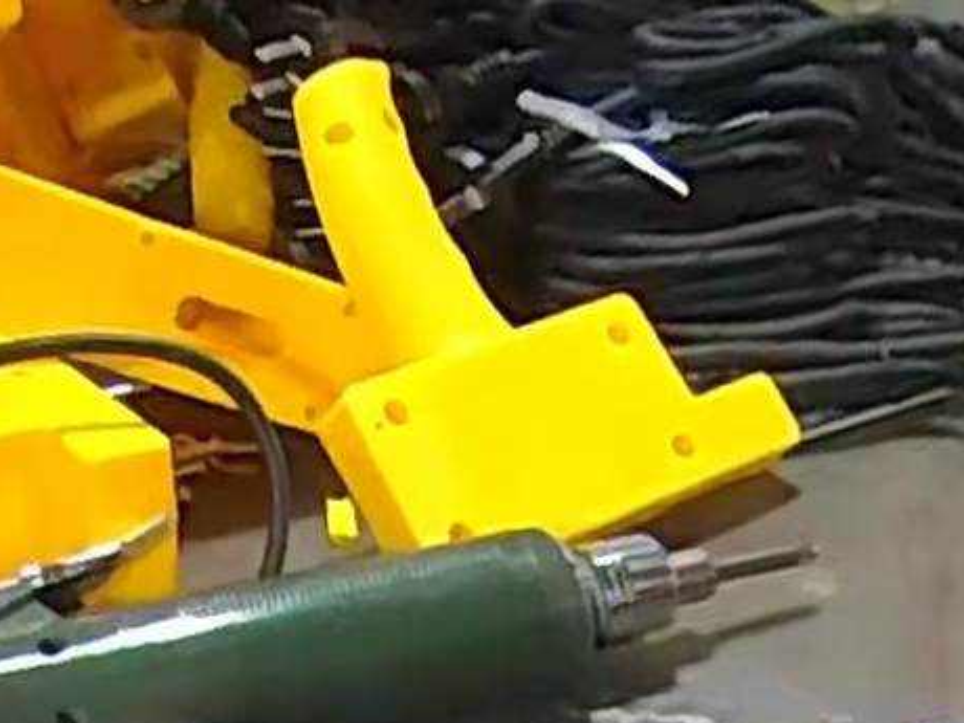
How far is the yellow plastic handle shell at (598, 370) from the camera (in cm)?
46.2
